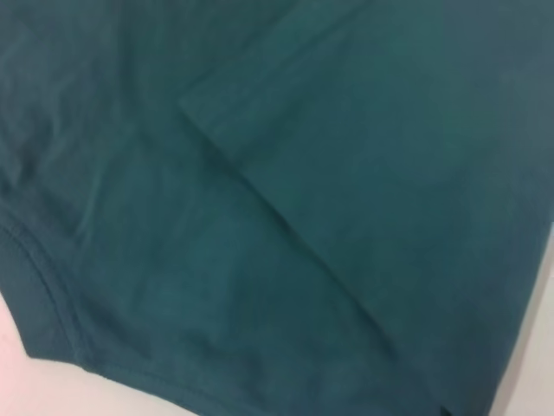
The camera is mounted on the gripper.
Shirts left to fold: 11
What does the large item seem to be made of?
It seems to be made of soft woven or knitted fabric.
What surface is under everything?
It is a plain, pale surface that looks white.
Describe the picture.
A close-up shows a dark teal garment, likely a folded shirt, lying on a pale surface.
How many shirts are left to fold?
There are 11 shirts left to fold.
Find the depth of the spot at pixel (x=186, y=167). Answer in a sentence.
The camera is 0.239 m from the spot at pixel (x=186, y=167).
